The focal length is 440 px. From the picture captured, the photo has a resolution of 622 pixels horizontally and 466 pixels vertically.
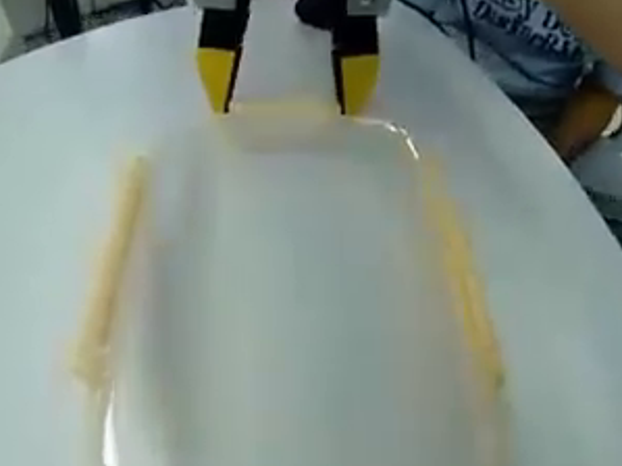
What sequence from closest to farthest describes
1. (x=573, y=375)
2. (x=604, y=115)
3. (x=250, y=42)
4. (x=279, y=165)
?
(x=573, y=375), (x=279, y=165), (x=250, y=42), (x=604, y=115)

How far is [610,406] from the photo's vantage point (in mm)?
168

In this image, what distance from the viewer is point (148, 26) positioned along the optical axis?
37.3 cm

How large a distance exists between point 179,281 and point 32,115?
0.721ft

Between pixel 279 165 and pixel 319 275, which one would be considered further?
pixel 279 165

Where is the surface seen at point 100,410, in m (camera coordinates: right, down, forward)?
(-0.090, 0.072, 0.161)

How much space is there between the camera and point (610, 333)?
192 millimetres

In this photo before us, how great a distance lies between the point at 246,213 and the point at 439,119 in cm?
14.9

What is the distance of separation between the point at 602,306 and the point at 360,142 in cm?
16.9

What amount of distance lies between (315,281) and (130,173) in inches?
5.15

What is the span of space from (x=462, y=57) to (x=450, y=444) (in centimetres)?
31.4

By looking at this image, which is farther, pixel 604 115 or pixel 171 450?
pixel 604 115

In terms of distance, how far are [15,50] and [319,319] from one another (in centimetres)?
242.0

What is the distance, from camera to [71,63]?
33.8 cm

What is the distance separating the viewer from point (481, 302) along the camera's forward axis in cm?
20.0

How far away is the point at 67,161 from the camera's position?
0.836 ft

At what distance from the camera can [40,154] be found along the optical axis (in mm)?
261

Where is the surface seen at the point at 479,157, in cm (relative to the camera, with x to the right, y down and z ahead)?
(10.6, -5.2, 26.4)

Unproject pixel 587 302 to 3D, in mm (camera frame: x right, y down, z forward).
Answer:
(151, 30, 203)

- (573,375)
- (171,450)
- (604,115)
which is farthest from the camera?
(604,115)

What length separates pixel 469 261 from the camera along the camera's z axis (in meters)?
0.214

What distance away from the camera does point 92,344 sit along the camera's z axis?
0.179 m

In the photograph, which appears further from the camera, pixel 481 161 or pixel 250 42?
pixel 250 42
